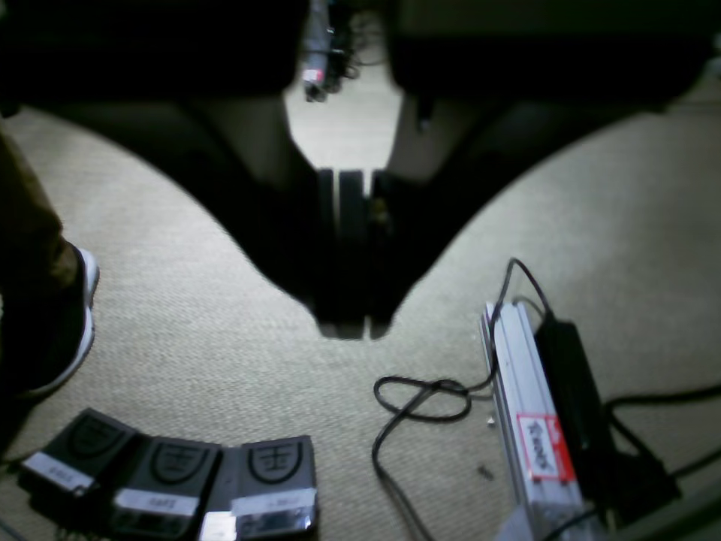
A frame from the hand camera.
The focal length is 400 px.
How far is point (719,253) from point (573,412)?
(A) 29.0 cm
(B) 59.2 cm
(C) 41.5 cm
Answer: (B)
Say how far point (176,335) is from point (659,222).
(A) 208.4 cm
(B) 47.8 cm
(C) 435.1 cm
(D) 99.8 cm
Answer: (D)
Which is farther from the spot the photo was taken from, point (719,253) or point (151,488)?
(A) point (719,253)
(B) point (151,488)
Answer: (A)
